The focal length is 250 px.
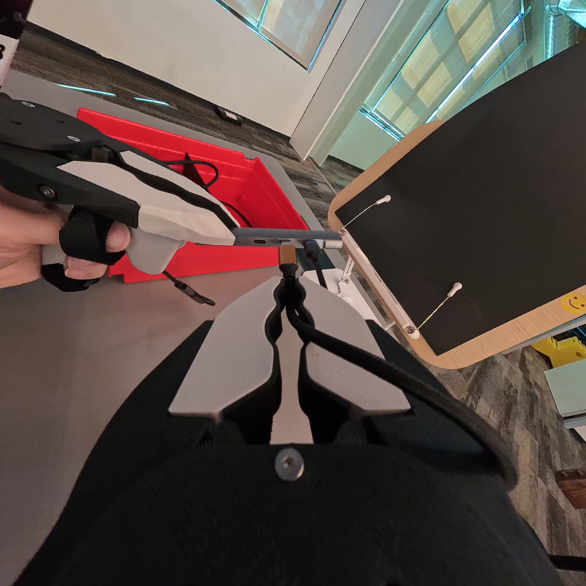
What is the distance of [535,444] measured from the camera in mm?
2220

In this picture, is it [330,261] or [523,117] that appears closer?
[523,117]

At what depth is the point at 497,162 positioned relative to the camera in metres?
0.350

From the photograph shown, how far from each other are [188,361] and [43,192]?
4.60 inches

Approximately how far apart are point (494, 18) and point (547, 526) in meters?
5.766

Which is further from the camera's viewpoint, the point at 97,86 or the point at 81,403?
the point at 97,86

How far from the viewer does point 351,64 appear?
265.6 centimetres

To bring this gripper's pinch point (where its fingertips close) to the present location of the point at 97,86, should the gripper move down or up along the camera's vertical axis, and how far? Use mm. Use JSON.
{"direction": "up", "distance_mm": 1458}

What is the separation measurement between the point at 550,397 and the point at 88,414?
15.527 feet

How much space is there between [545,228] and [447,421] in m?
0.400

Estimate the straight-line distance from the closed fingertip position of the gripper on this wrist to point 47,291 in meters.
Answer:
0.290

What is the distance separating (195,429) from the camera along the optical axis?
0.198ft

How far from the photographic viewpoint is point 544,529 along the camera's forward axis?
1596mm

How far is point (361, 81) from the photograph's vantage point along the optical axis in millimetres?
2915

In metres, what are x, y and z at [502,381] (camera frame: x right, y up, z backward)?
(2.217, -0.943, -2.605)

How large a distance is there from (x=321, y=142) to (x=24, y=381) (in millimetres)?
3887

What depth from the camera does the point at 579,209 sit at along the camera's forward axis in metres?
0.308

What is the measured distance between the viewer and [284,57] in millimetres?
2556

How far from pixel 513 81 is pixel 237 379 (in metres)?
0.561

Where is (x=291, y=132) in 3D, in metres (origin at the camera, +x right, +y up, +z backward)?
(-0.014, 2.155, -3.303)

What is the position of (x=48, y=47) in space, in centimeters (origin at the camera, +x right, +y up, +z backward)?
(-168.6, 169.5, -169.5)

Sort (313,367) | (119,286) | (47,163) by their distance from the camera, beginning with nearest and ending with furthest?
(313,367)
(47,163)
(119,286)

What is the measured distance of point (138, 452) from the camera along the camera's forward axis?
0.183 feet

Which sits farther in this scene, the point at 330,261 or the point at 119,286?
the point at 330,261

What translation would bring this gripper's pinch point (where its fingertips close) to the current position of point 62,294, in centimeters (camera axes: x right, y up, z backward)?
(-25.3, -0.9, -12.6)

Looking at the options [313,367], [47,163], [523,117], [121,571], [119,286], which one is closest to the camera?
[121,571]

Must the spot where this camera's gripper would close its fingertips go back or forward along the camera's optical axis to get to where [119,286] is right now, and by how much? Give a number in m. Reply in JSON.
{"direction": "forward", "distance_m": 0.164}
